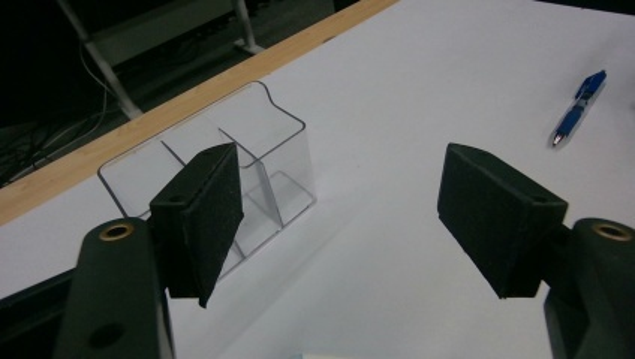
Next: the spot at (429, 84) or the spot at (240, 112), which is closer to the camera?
The spot at (240, 112)
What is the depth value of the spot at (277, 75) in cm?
44.7 cm
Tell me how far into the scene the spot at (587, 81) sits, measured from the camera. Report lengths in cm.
35.6 cm
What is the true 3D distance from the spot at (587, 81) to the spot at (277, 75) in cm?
36.6 cm
